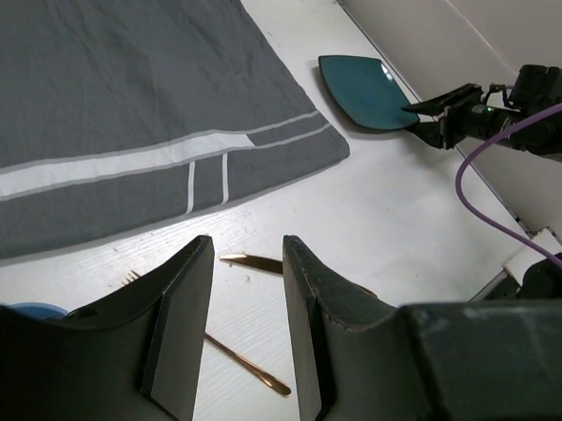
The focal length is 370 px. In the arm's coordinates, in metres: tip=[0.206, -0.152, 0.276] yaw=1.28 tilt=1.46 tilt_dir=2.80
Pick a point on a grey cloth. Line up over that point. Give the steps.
Grey cloth: at (85, 76)
Where the gripper would land: (157, 355)
Error right in the image ≈ -0.142 m
Error up in the image ≈ 0.336 m
Image right, in the arm's axes = (cos(yaw), sin(yaw)) = (cos(1.28), sin(1.28)) = (0.287, 0.958)
Image up, in the arm's axes = (-sin(yaw), cos(yaw)) = (-0.958, 0.287)
Move = error right * image right + error up * image up = -0.142 * (0.287, 0.958) + 0.336 * (-0.958, 0.287) = (-0.363, -0.040) m
New position = tip + move = (0.206, -0.152) + (-0.363, -0.040) = (-0.157, -0.192) m
Length of the move = sqrt((-0.363)^2 + (-0.040)^2) = 0.365 m
Lined up to begin with (within 0.02 m)? 0.365 >= 0.02, so no
